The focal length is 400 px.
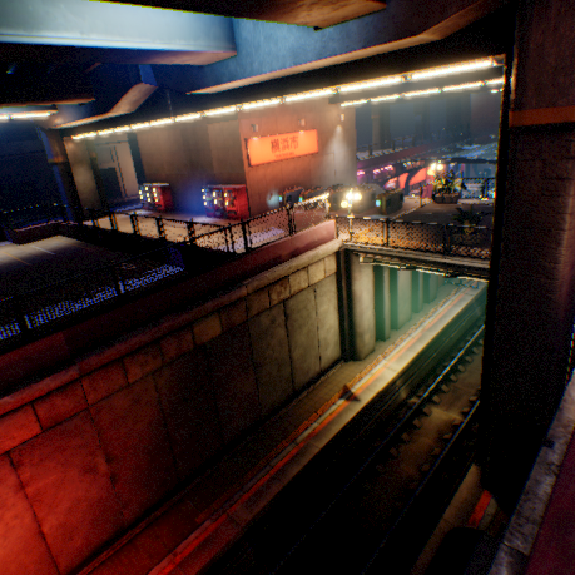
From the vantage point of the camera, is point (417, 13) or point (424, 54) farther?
point (424, 54)

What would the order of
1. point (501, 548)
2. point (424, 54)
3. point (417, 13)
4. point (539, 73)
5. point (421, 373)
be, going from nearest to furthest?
point (501, 548) < point (539, 73) < point (417, 13) < point (424, 54) < point (421, 373)

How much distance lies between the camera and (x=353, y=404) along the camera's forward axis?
17.5 m

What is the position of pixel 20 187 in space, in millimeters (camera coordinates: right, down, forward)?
(-26846, -10092, 38686)

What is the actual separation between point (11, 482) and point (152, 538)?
4787 millimetres

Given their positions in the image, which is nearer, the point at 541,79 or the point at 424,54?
the point at 541,79

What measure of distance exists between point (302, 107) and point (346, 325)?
1579 cm

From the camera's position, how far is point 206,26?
39.2 feet

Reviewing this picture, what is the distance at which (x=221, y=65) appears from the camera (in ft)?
44.6

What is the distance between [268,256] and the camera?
15.5 meters

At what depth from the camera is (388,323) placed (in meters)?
22.0

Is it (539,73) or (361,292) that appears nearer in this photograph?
(539,73)

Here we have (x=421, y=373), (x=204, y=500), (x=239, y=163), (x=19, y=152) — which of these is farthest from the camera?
(x=19, y=152)

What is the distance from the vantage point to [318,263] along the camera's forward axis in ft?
57.8

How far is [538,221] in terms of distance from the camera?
966 centimetres

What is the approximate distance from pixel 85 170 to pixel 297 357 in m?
23.0

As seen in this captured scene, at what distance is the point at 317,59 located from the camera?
1113cm

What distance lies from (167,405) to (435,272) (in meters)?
12.3

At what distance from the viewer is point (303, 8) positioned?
28.9ft

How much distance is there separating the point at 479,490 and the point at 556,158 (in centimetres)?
1016

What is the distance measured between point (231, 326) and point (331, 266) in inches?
241

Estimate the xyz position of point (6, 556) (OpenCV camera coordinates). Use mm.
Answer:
(-7132, 6816, 10123)

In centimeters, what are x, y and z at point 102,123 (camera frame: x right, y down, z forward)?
(-1129, -999, 2347)
